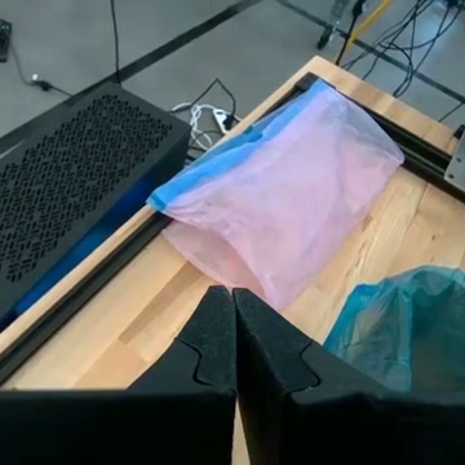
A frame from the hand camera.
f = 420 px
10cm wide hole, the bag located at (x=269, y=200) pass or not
no
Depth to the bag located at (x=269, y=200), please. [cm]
55.3cm
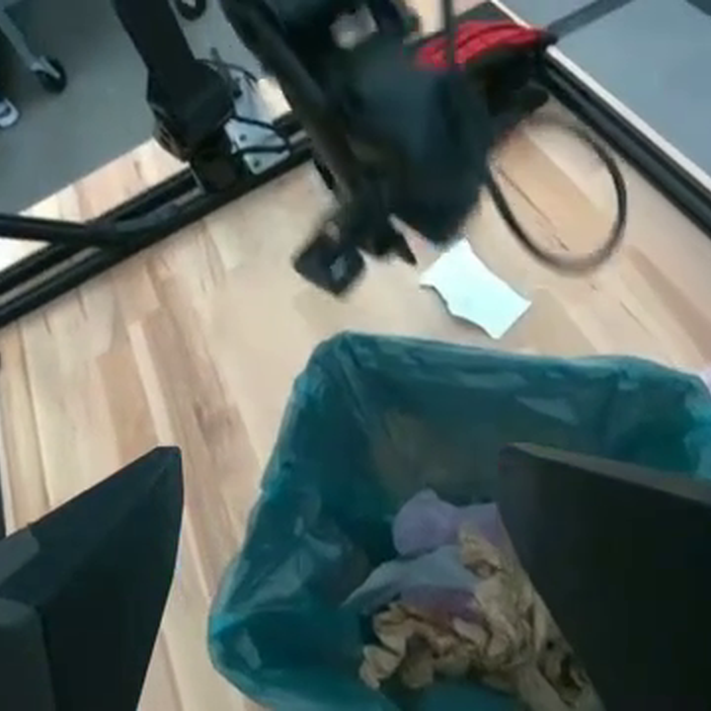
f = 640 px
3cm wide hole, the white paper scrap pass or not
no
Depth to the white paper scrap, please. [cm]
60.5cm
